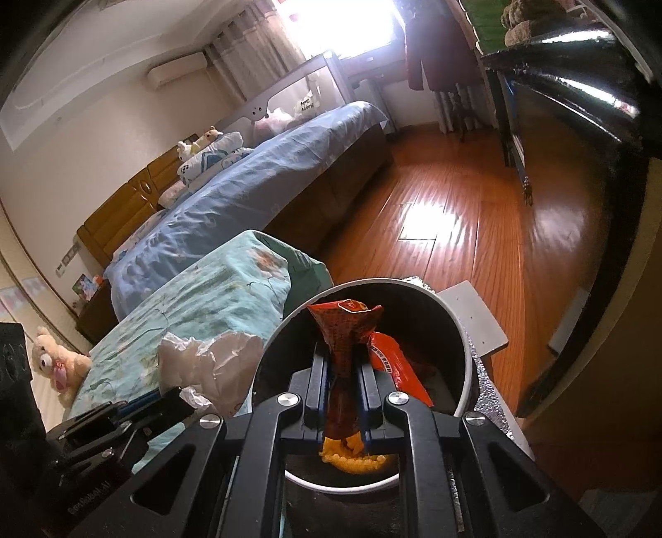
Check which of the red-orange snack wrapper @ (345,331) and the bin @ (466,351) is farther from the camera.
The bin
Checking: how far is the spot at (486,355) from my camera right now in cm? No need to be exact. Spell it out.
Thirty-eight centimetres
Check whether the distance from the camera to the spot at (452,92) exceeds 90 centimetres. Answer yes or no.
Yes
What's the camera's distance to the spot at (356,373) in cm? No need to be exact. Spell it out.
Nine centimetres
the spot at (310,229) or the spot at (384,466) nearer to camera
The spot at (384,466)
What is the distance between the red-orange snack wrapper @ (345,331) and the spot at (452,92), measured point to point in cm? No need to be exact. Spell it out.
Two hundred twenty-five centimetres
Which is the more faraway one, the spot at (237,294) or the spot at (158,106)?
The spot at (158,106)
